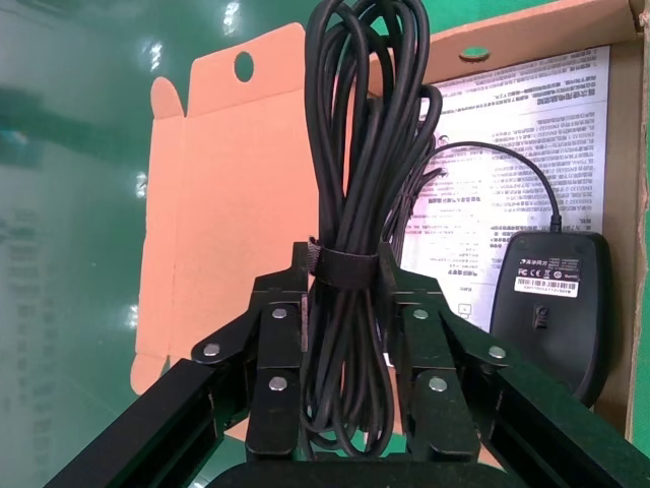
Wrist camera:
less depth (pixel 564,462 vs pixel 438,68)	Pixel 564,462
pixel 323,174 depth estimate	15.2 centimetres
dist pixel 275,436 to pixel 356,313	8.0 centimetres
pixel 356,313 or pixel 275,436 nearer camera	Pixel 275,436
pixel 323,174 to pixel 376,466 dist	10.1 centimetres
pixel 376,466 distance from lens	7.0 centimetres
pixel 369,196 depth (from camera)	14.7 centimetres
